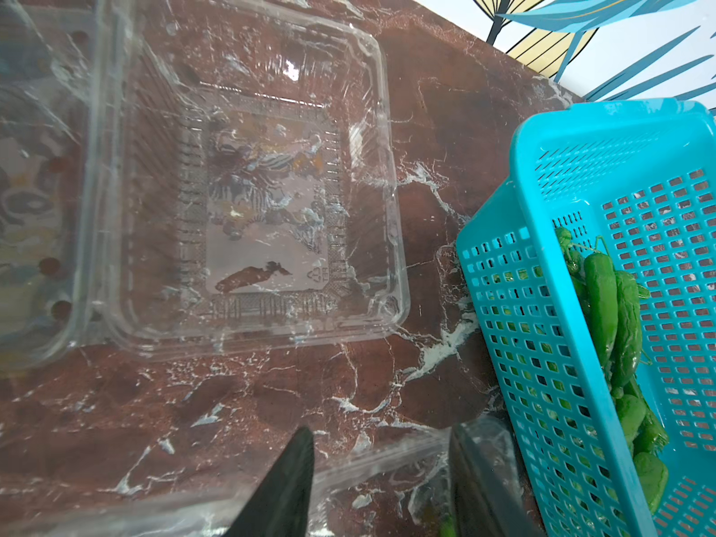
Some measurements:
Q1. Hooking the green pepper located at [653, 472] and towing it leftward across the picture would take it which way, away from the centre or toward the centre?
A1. toward the centre

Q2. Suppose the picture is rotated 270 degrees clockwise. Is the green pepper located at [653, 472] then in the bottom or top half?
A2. top

